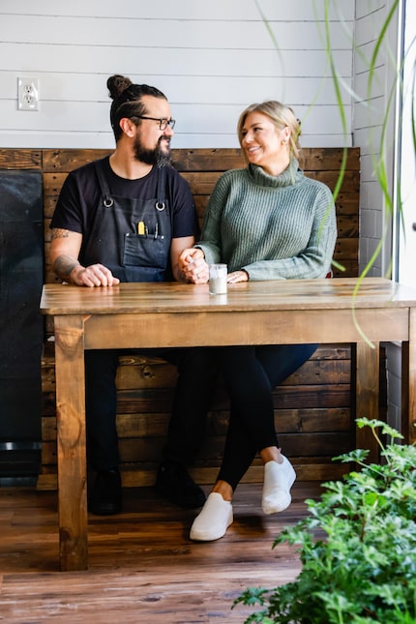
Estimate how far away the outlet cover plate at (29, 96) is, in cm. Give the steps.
Edge pixels: (27, 78), (27, 111)
Real size ≈ 13.6 cm
Size in pixels = 111 - 78 = 33 px
Focal length ≈ 890 px
Distance from the camera = focal length * real size / size in pixels = 890 * 13.6 / 33 = 366.8 cm
